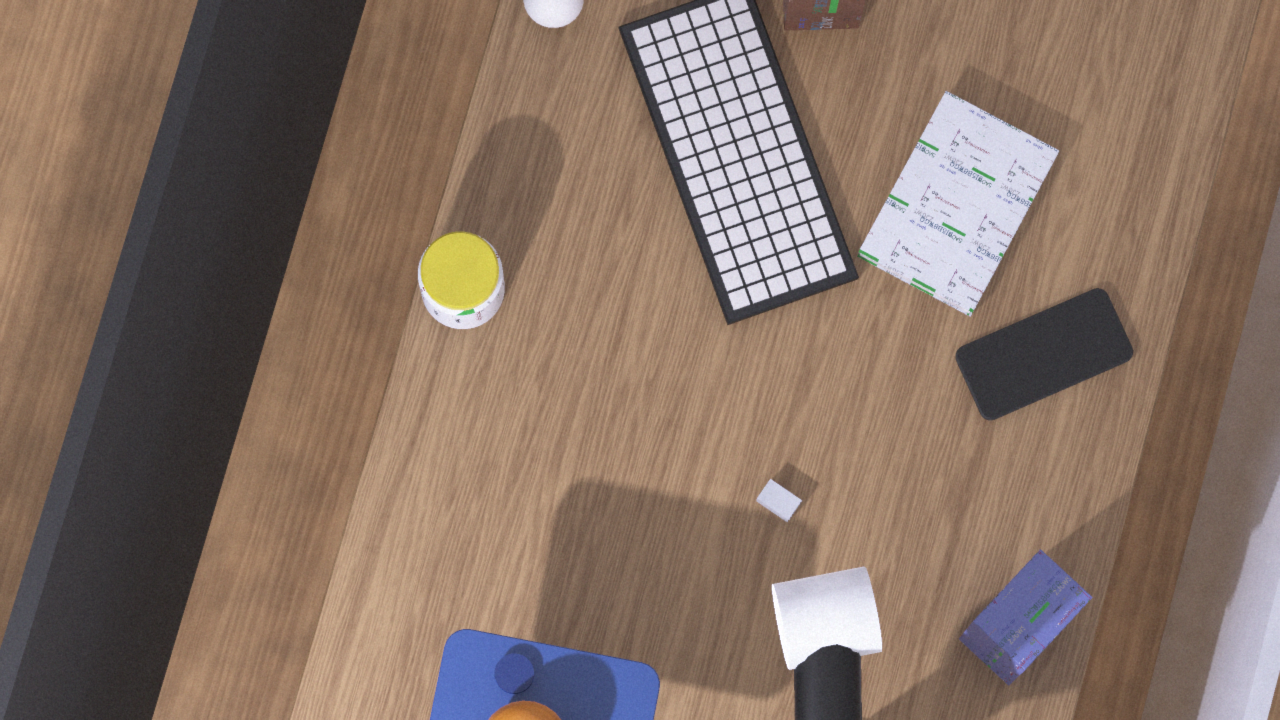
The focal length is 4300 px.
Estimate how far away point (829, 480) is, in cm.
398.1
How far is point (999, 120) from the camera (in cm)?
401.6
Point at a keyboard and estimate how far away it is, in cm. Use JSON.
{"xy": [738, 155], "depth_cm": 401.4}
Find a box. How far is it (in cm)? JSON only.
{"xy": [1025, 617], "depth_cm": 380.4}
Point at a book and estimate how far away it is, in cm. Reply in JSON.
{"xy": [958, 203], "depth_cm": 400.3}
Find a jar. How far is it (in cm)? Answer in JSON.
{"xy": [461, 280], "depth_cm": 390.9}
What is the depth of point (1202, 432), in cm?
465.8
